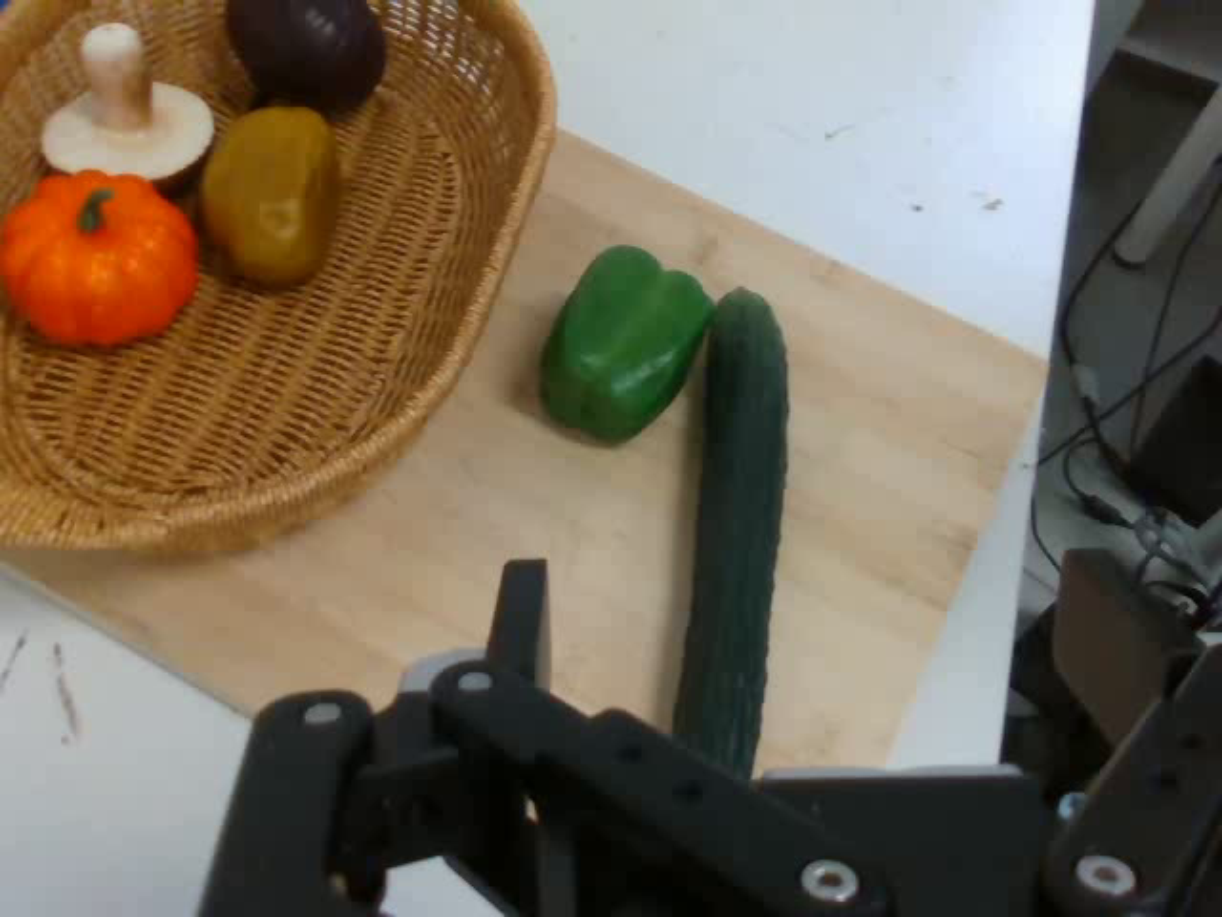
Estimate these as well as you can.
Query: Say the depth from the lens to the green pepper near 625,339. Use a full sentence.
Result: Seen from the camera, the green pepper near 625,339 lies at a depth of 520 mm.
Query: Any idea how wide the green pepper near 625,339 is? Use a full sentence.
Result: The span of the green pepper near 625,339 from edge to edge is 64 mm.
